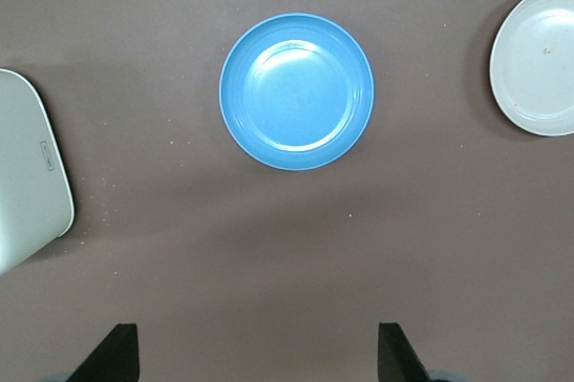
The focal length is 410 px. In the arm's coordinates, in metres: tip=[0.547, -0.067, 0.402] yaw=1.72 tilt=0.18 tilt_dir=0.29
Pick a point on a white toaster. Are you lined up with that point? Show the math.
White toaster: pixel (0, 173)
Spot straight below the gripper: (270, 144)
Error right in the image ≈ -0.280 m
Error up in the image ≈ 0.001 m
Image right, in the arm's axes = (cos(yaw), sin(yaw)) = (cos(1.72), sin(1.72)) = (-0.149, 0.989)
Image up, in the arm's axes = (-sin(yaw), cos(yaw)) = (-0.989, -0.149)
Move = error right * image right + error up * image up = -0.280 * (-0.149, 0.989) + 0.001 * (-0.989, -0.149) = (0.041, -0.277) m
Target = tip + move = (0.547, -0.067) + (0.041, -0.277) = (0.588, -0.344) m
Distance to move = sqrt(0.041^2 + (-0.277)^2) = 0.280 m
Lined up (within 0.02 m)? 0.280 >= 0.02, so no
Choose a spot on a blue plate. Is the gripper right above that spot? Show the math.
Blue plate: pixel (298, 92)
Spot straight below the gripper: (270, 144)
Error right in the image ≈ 0.040 m
Error up in the image ≈ 0.068 m
Image right, in the arm's axes = (cos(yaw), sin(yaw)) = (cos(1.72), sin(1.72)) = (-0.149, 0.989)
Image up, in the arm's axes = (-sin(yaw), cos(yaw)) = (-0.989, -0.149)
Move = error right * image right + error up * image up = 0.040 * (-0.149, 0.989) + 0.068 * (-0.989, -0.149) = (-0.073, 0.029) m
Target = tip + move = (0.547, -0.067) + (-0.073, 0.029) = (0.474, -0.038) m
Distance to move = sqrt((-0.073)^2 + 0.029^2) = 0.079 m
Lined up (within 0.02 m)? 0.079 >= 0.02, so no
